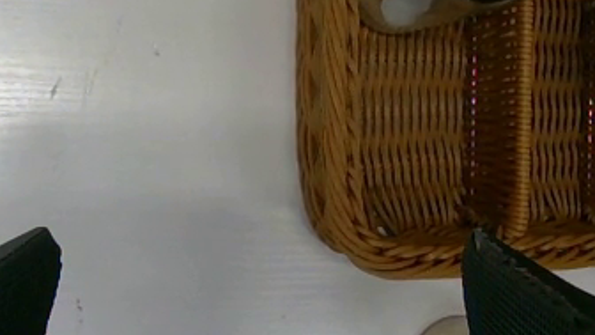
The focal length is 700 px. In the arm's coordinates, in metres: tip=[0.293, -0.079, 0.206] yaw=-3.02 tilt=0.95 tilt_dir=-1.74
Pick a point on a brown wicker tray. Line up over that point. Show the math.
Brown wicker tray: pixel (525, 123)
Spot straight below the gripper: (122, 199)
Gap right in the picture: about 0.183 m
Gap up in the picture: about 0.038 m
Picture right, in the arm's axes = (cos(yaw), sin(yaw)) = (cos(-3.02), sin(-3.02)) = (-0.993, -0.121)
Picture up, in the arm's axes = (-sin(yaw), cos(yaw)) = (0.121, -0.993)
Move = gap right * picture right + gap up * picture up = 0.183 * (-0.993, -0.121) + 0.038 * (0.121, -0.993) = (-0.177, -0.060) m
Target = tip + move = (0.293, -0.079) + (-0.177, -0.060) = (0.116, -0.139) m
Length of the move = sqrt((-0.177)^2 + (-0.060)^2) = 0.187 m
Lined up to begin with (within 0.02 m)? 0.187 >= 0.02, so no
